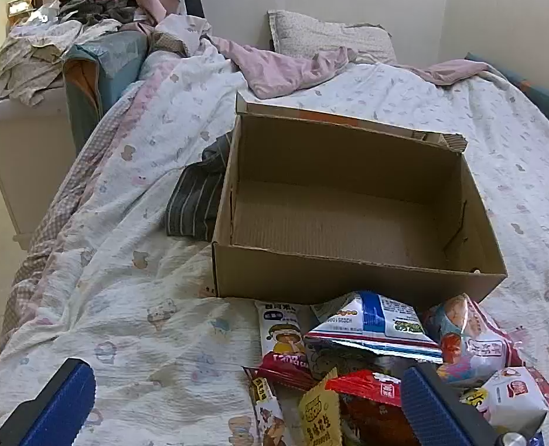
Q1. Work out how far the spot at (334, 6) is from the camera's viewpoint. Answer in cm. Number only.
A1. 155.7

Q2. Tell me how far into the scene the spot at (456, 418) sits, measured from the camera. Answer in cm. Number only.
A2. 7.2

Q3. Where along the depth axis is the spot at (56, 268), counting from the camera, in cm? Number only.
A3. 36.0

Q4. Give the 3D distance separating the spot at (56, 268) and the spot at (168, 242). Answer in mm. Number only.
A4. 139

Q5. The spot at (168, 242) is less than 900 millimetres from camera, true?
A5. yes

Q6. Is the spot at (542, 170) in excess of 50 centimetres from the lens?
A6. yes

